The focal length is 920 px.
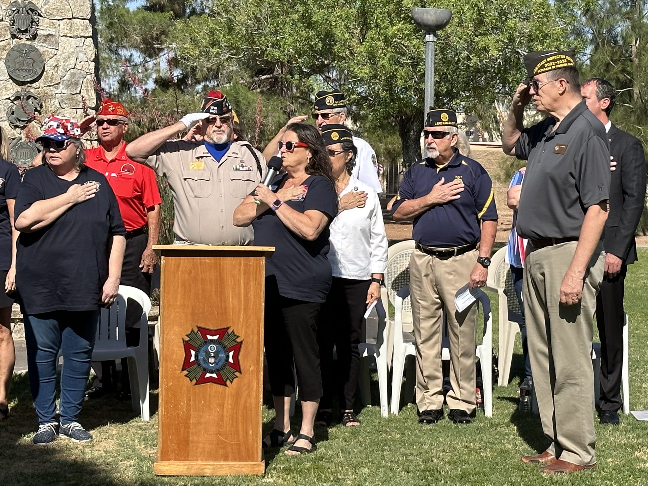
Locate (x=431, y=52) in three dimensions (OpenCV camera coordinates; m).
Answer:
(1.27, -2.25, 10.87)

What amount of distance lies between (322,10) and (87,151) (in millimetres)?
14788

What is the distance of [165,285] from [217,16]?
19312 millimetres

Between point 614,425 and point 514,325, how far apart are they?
5.39 ft

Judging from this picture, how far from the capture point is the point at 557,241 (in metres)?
5.00

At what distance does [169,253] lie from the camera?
479 cm

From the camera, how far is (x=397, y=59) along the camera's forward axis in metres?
20.1

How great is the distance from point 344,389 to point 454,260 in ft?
3.78

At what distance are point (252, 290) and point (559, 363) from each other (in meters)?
1.72

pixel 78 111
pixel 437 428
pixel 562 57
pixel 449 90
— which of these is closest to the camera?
pixel 562 57

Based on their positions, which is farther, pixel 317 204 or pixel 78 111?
pixel 78 111

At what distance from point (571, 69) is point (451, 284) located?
1761 millimetres

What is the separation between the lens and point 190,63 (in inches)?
917

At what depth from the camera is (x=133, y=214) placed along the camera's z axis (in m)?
6.84

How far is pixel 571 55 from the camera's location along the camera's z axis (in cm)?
517

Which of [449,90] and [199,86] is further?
[199,86]

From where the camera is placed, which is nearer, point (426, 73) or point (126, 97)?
point (426, 73)

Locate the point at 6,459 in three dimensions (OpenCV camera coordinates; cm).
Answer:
(-183, 124, 525)

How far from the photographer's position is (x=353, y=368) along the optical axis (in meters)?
6.36

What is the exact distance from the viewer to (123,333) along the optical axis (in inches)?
260

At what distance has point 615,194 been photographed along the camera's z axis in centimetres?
599

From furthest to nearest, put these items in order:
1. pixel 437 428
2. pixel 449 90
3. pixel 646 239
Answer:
1. pixel 646 239
2. pixel 449 90
3. pixel 437 428

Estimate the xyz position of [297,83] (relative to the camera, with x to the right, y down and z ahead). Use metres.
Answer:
(-0.67, -3.99, 22.92)
